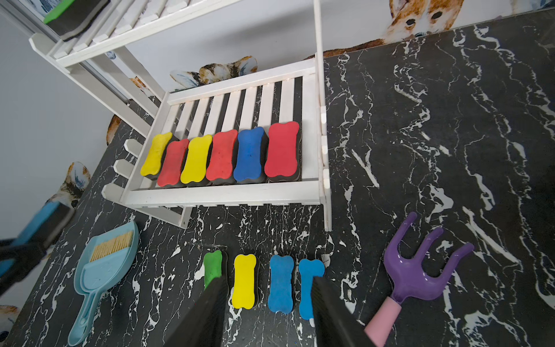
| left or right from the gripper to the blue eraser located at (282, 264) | right |
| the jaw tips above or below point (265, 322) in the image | above |
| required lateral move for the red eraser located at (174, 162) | left |
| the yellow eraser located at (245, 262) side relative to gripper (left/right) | left |
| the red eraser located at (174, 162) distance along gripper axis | 189 mm |
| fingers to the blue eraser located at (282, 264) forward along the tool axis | 148 mm |
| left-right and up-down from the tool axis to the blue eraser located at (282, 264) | right by 18 mm / down by 158 mm |
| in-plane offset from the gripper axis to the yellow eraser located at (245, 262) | left by 40 mm / down by 171 mm |
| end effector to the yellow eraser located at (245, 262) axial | 162 mm |
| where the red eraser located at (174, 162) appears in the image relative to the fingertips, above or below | above |
